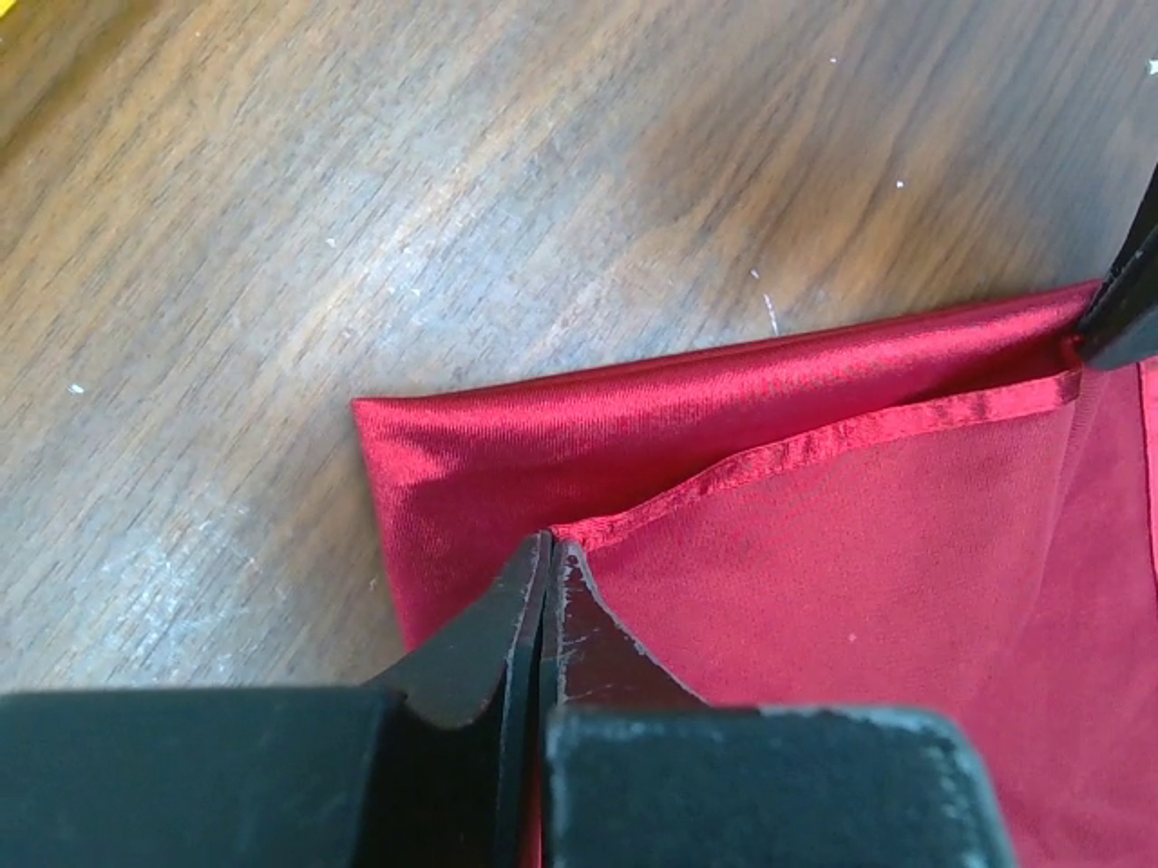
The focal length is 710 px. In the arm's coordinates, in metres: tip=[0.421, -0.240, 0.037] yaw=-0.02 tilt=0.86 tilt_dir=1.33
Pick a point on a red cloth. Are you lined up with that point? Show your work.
Red cloth: at (894, 510)
Going straight down, the gripper lands at: (551, 556)
Error right in the image ~ 0.100 m
Error up in the image ~ 0.005 m
Image right, in the arm's axes = (cos(yaw), sin(yaw)) = (cos(-0.02), sin(-0.02)) = (1.000, -0.020)
Image up, in the arm's axes = (-sin(yaw), cos(yaw)) = (0.020, 1.000)
Move = error right * image right + error up * image up = 0.100 * (1.000, -0.020) + 0.005 * (0.020, 1.000) = (0.100, 0.003) m
Target = tip + move = (0.421, -0.240) + (0.100, 0.003) = (0.521, -0.237) m
Distance to move = sqrt(0.100**2 + 0.003**2) = 0.100 m
Lined up (within 0.02 m)? 0.100 >= 0.02, so no
